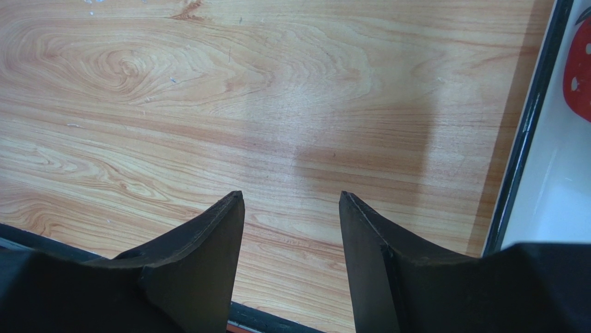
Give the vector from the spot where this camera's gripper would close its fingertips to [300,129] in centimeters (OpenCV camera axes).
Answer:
(0.6, -3.9, 2.9)

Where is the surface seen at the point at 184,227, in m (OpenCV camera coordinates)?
(-0.036, 0.021, 0.098)

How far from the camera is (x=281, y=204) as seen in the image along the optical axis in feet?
0.639

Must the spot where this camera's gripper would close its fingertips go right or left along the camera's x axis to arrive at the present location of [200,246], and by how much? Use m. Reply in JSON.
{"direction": "left", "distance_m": 0.025}

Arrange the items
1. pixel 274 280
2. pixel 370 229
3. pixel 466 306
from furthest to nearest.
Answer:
pixel 274 280, pixel 370 229, pixel 466 306

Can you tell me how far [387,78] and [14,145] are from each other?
13.13 inches

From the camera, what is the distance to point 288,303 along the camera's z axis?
210mm

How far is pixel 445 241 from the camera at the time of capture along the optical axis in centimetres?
16.5

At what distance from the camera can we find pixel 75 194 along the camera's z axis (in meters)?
0.263

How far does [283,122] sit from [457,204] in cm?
10.7

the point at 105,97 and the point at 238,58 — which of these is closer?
the point at 238,58

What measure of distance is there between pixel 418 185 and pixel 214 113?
13.3 centimetres

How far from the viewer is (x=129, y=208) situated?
0.243 meters

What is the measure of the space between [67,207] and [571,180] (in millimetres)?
362

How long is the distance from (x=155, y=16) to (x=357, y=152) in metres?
0.158

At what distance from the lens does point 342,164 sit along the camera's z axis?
0.175 meters

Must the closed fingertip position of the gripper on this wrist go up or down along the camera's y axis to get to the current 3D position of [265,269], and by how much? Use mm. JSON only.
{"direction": "down", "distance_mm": 57}

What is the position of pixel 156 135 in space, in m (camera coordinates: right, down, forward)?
(-0.099, -0.022, 0.217)

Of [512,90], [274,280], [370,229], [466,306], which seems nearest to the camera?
[466,306]

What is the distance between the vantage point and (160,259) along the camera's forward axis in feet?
0.228

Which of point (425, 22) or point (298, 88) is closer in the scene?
point (425, 22)

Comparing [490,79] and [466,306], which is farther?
[490,79]

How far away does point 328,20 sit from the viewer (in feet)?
0.524

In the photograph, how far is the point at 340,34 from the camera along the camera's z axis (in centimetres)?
15.9

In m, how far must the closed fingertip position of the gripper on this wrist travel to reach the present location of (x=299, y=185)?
0.038

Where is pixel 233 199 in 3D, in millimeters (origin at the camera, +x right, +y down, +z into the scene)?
(-26, 15, 132)

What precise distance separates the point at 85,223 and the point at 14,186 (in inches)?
3.75
